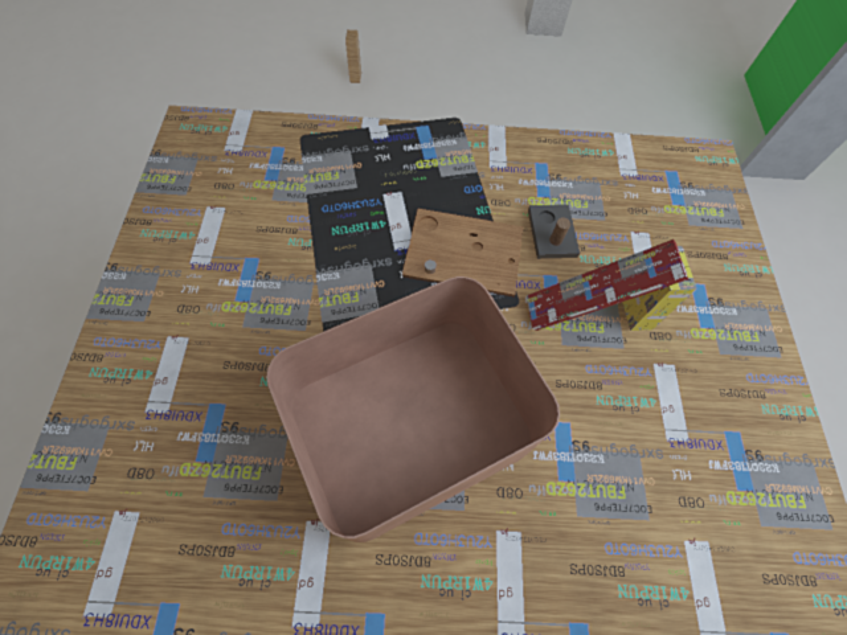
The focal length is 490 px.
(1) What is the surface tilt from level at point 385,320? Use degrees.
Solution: 90
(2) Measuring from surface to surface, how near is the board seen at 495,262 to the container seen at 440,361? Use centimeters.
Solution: 6.4
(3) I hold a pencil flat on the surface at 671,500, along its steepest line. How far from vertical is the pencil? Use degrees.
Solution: 90
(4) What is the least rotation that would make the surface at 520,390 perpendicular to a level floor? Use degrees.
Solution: 0
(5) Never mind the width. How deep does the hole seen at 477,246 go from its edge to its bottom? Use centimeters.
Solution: 0.6
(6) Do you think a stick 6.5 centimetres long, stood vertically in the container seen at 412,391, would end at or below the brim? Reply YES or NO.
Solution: YES.
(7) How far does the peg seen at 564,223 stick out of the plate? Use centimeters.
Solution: 4.7
